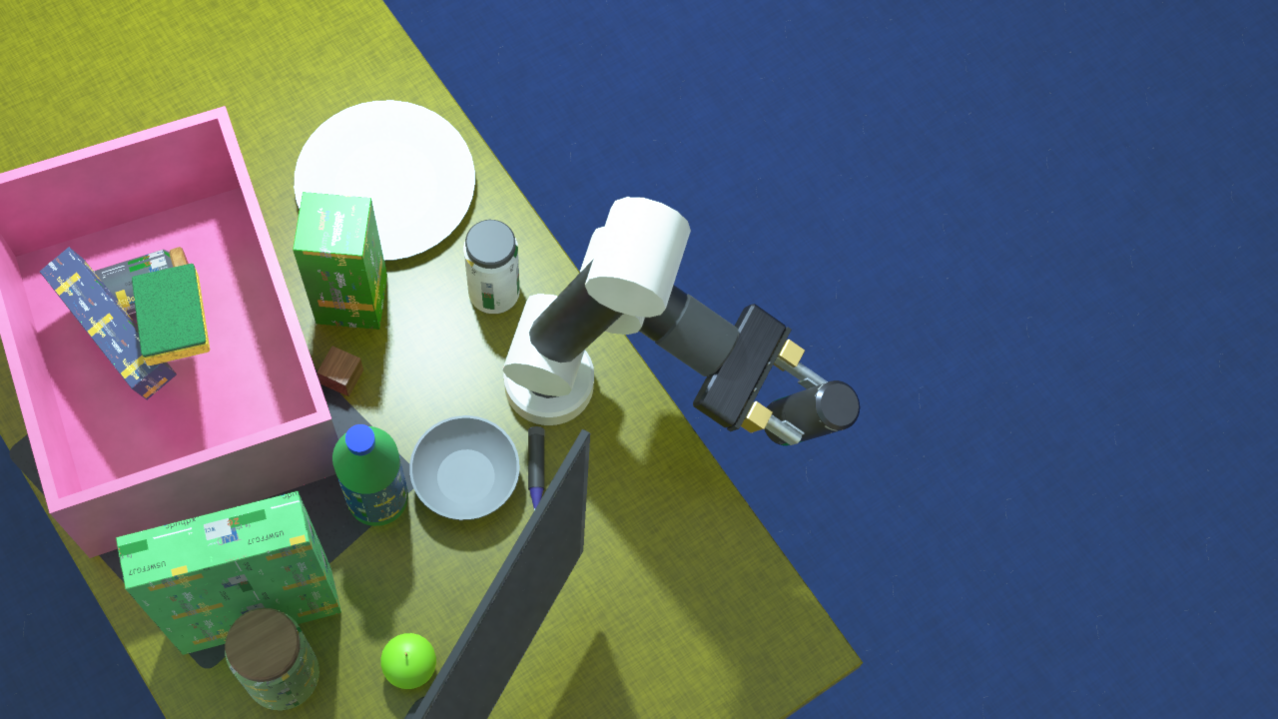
3D dist the sponge at pixel (x=170, y=315) to the jar at pixel (x=491, y=266) (metres) ... 0.35
camera-to-marker at pixel (x=536, y=463) distance (metres) ... 2.02
measured depth of the jar at pixel (x=491, y=266) (metres) ... 1.99
camera range to the spot at pixel (x=363, y=282) (metres) ... 1.97
range the bowl at pixel (x=464, y=467) to the marker at pixel (x=536, y=463) (metres) ... 0.08
